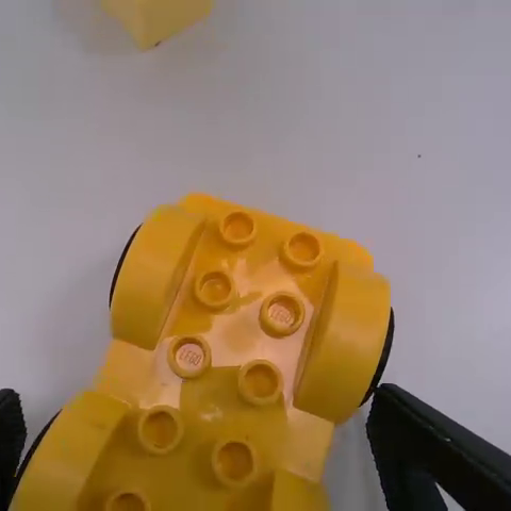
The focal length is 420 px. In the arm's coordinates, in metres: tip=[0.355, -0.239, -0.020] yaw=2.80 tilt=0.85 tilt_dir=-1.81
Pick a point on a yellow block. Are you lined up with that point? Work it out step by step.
Yellow block: pixel (157, 16)
Spot straight below the gripper: (197, 410)
Offset right in the image: about -0.013 m
Offset up in the image: about 0.130 m
Image right, in the arm's axes = (cos(yaw), sin(yaw)) = (cos(2.80), sin(2.80)) = (-0.942, 0.335)
Image up, in the arm's axes = (-sin(yaw), cos(yaw)) = (-0.335, -0.942)
Move = offset right * image right + offset up * image up = -0.013 * (-0.942, 0.335) + 0.130 * (-0.335, -0.942) = (-0.031, -0.127) m
New position = tip + move = (0.355, -0.239) + (-0.031, -0.127) = (0.324, -0.366) m
Length of the move = sqrt((-0.031)^2 + (-0.127)^2) = 0.131 m
Lined up (within 0.02 m)? 0.131 >= 0.02, so no
